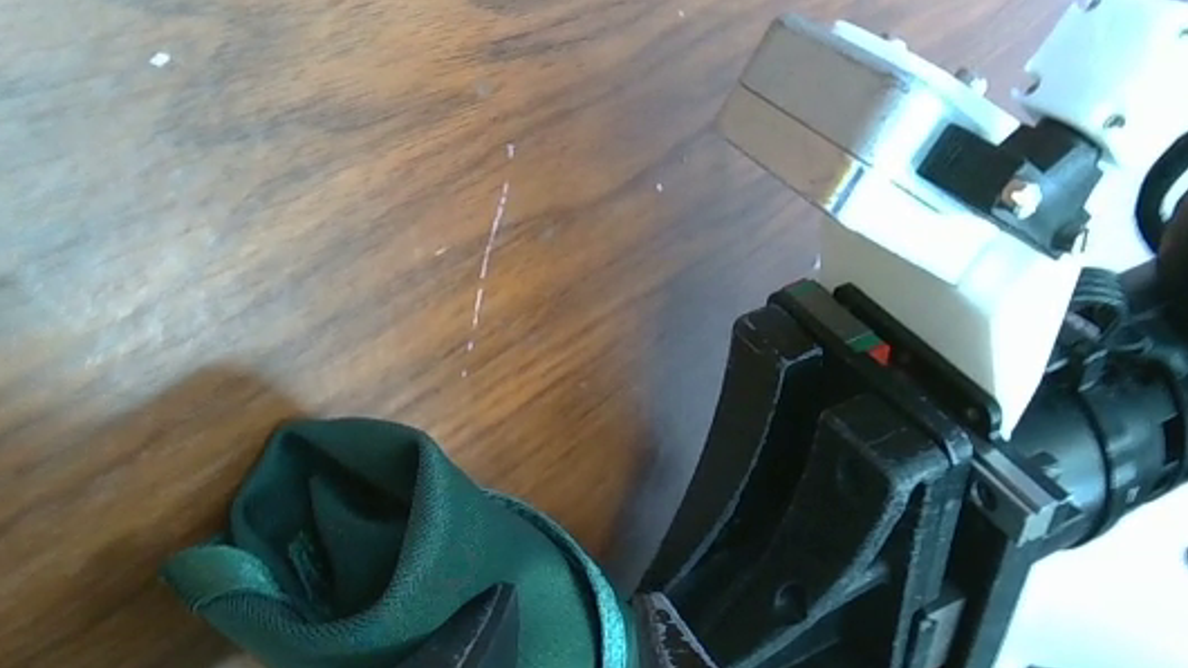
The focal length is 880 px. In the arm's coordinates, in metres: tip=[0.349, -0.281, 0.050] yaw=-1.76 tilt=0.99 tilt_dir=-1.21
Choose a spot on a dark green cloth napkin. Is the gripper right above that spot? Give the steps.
Dark green cloth napkin: at (359, 541)
Where the gripper would land: (543, 596)
Gap right in the picture ~ -0.027 m
Gap up in the picture ~ 0.017 m
Picture right, in the arm's axes = (cos(yaw), sin(yaw)) = (cos(-1.76), sin(-1.76)) = (-0.188, -0.982)
Picture up, in the arm's axes = (-sin(yaw), cos(yaw)) = (0.982, -0.188)
Move = gap right * picture right + gap up * picture up = -0.027 * (-0.188, -0.982) + 0.017 * (0.982, -0.188) = (0.022, 0.023) m
New position = tip + move = (0.349, -0.281) + (0.022, 0.023) = (0.371, -0.258) m
Distance to move = sqrt(0.022**2 + 0.023**2) = 0.032 m
Lined up (within 0.02 m)? 0.032 >= 0.02, so no
